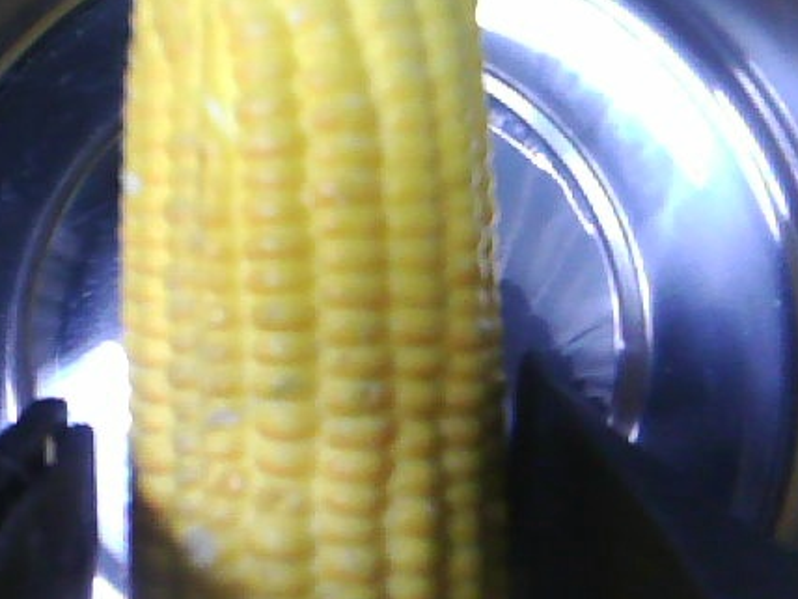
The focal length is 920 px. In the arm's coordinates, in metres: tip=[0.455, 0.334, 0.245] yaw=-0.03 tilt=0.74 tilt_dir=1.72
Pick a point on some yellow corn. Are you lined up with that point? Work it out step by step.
Yellow corn: at (312, 297)
Where the gripper would land, going straight down: (303, 458)
Offset right in the picture ≈ 0.006 m
Offset up in the picture ≈ 0.014 m
Picture right, in the arm's axes = (cos(yaw), sin(yaw)) = (cos(-0.03), sin(-0.03)) = (1.000, -0.030)
Picture up, in the arm's axes = (-sin(yaw), cos(yaw)) = (0.030, 1.000)
Move = offset right × picture right + offset up × picture up = 0.006 × (1.000, -0.030) + 0.014 × (0.030, 1.000) = (0.006, 0.014) m
Goal = tip + move = (0.455, 0.334) + (0.006, 0.014) = (0.461, 0.348) m
Distance to move = √(0.006² + 0.014²) = 0.015 m
Lined up (within 0.02 m)? 0.015 < 0.02, so yes
